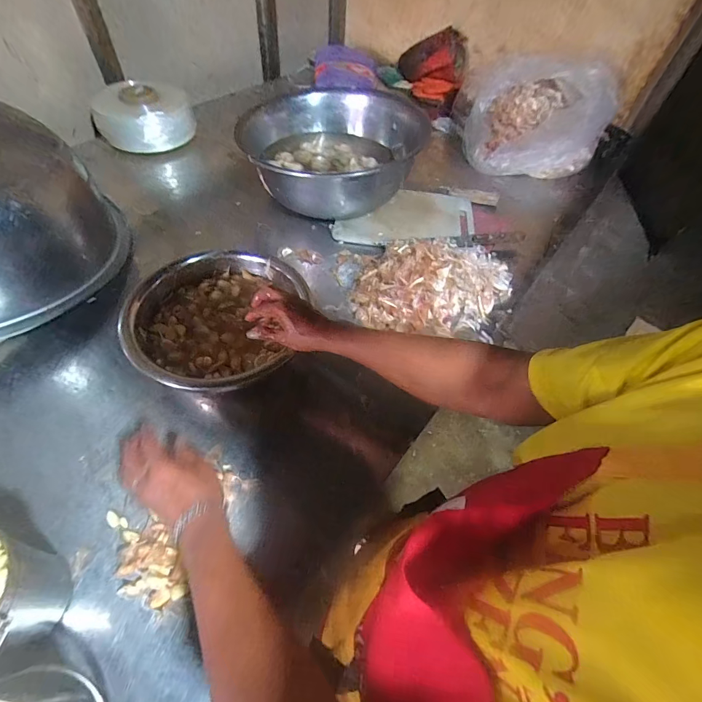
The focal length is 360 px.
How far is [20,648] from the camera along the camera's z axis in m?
0.381

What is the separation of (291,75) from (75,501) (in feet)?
4.890

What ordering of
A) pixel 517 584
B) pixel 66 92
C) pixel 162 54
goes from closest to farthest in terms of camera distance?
pixel 517 584
pixel 66 92
pixel 162 54

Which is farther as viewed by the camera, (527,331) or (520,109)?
(527,331)

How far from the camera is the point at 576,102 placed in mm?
1043

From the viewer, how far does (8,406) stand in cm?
56.8

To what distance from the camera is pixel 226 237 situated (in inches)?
34.15

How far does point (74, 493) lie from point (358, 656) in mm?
451

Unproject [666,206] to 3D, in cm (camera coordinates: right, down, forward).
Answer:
(132.9, -61.0, 151.8)

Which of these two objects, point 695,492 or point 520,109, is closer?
point 695,492

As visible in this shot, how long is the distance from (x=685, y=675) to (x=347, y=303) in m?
0.665

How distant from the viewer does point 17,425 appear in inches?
21.65

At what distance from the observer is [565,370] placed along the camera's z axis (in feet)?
1.033

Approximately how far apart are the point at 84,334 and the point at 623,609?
32.06 inches

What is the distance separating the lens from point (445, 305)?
0.721m

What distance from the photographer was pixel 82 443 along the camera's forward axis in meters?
0.543

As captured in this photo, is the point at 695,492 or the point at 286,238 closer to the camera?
the point at 695,492

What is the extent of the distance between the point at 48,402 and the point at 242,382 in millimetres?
335

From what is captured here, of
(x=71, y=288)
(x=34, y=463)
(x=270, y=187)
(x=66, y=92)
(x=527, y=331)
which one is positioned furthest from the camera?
(x=527, y=331)

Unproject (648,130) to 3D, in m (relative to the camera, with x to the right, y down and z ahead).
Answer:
(0.990, -0.735, 1.198)

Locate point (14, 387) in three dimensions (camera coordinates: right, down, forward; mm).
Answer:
(-549, 60, 587)

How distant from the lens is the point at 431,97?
53.09 inches

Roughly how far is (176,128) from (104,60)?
0.268 meters
